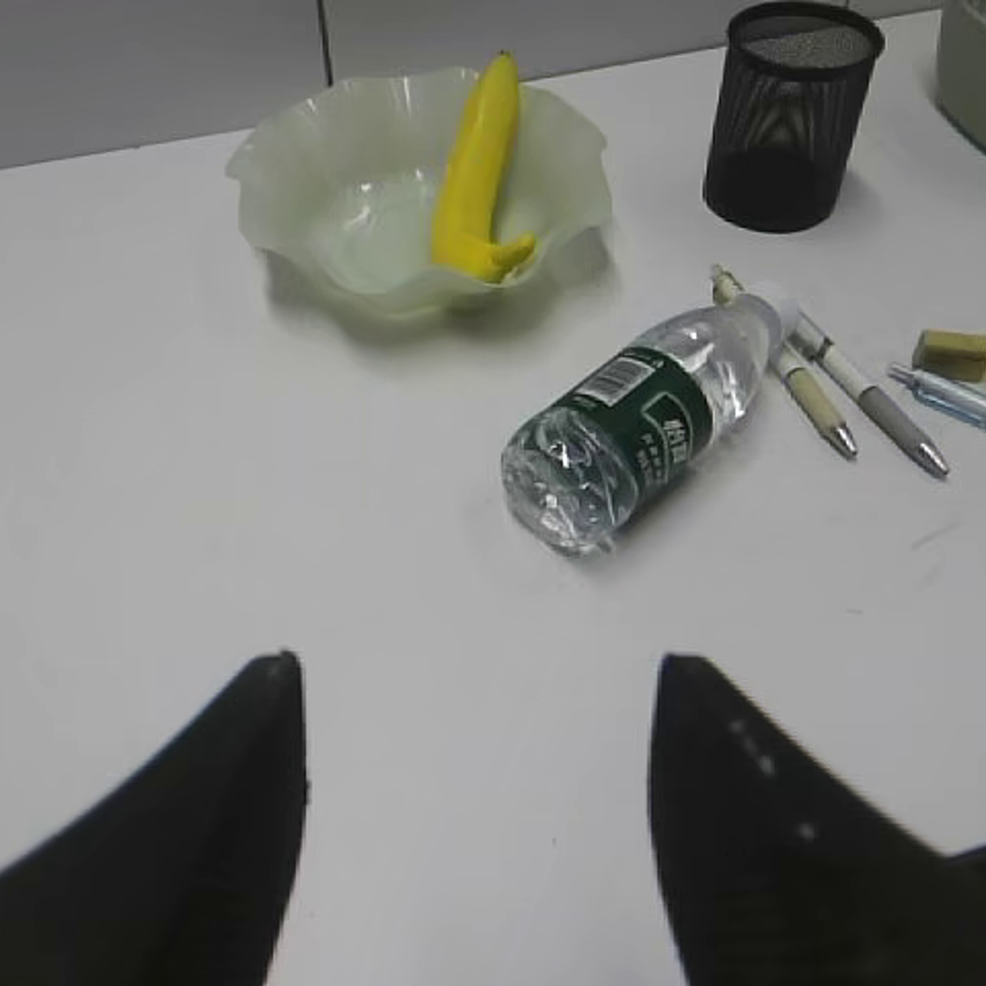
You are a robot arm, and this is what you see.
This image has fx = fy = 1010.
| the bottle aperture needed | 5 centimetres. |
